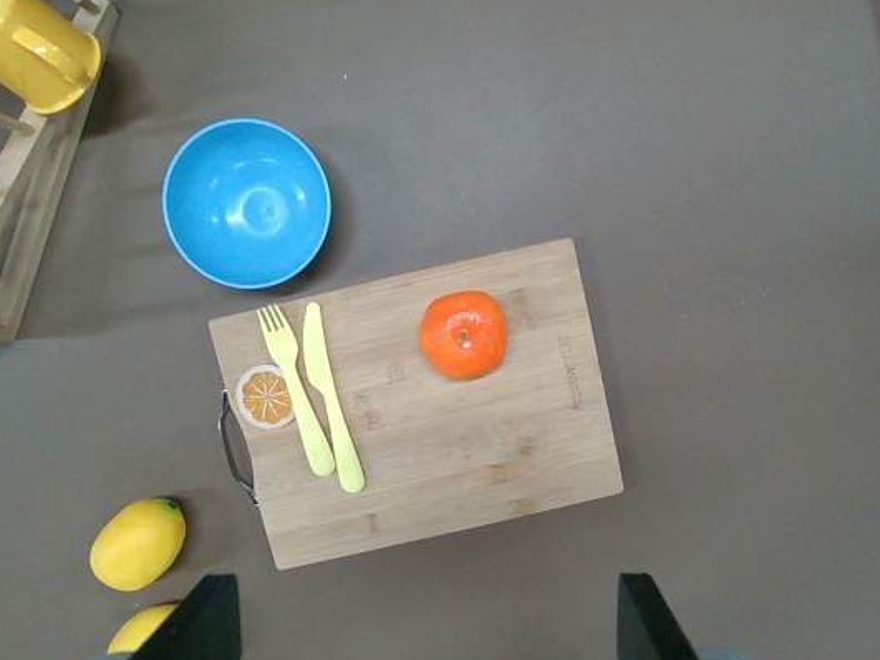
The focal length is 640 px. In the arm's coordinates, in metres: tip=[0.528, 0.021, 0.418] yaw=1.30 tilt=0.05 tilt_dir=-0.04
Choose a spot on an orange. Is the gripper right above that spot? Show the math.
Orange: at (463, 322)
Where the gripper would land: (453, 360)
Offset right in the image ≈ 0.008 m
Offset up in the image ≈ 0.030 m
Image right, in the arm's axes = (cos(yaw), sin(yaw)) = (cos(1.30), sin(1.30)) = (0.267, 0.964)
Image up, in the arm's axes = (-sin(yaw), cos(yaw)) = (-0.964, 0.267)
Move = offset right × image right + offset up × image up = 0.008 × (0.267, 0.964) + 0.030 × (-0.964, 0.267) = (-0.027, 0.016) m
Target = tip + move = (0.528, 0.021) + (-0.027, 0.016) = (0.501, 0.037) m
Distance to move = √((-0.027)² + 0.016²) = 0.031 m
Lined up (within 0.02 m)? 0.031 ≥ 0.02, so no
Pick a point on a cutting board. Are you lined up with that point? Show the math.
Cutting board: at (507, 445)
Where the gripper would land: (453, 360)
Offset right in the image ≈ 0.047 m
Offset up in the image ≈ -0.088 m
Image right, in the arm's axes = (cos(yaw), sin(yaw)) = (cos(1.30), sin(1.30)) = (0.267, 0.964)
Image up, in the arm's axes = (-sin(yaw), cos(yaw)) = (-0.964, 0.267)
Move = offset right × image right + offset up × image up = 0.047 × (0.267, 0.964) + (-0.088) × (-0.964, 0.267) = (0.097, 0.022) m
Target = tip + move = (0.528, 0.021) + (0.097, 0.022) = (0.625, 0.043) m
Distance to move = √(0.097² + 0.022²) = 0.099 m
Lined up (within 0.02 m)? 0.099 ≥ 0.02, so no
